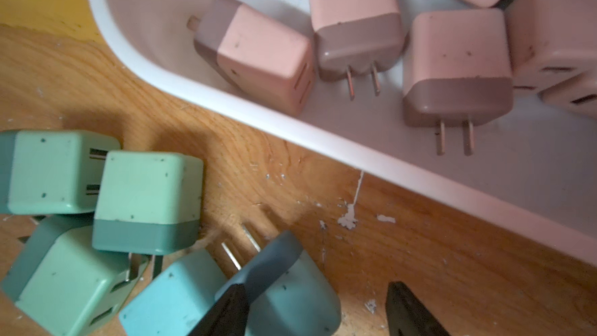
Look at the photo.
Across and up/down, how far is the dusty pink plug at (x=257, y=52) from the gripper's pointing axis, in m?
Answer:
It's 0.025 metres to the left and 0.085 metres up in the gripper's frame.
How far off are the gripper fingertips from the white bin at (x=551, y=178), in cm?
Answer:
I'd put it at 13.3 centimetres.
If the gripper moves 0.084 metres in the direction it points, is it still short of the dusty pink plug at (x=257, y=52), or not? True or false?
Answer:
False
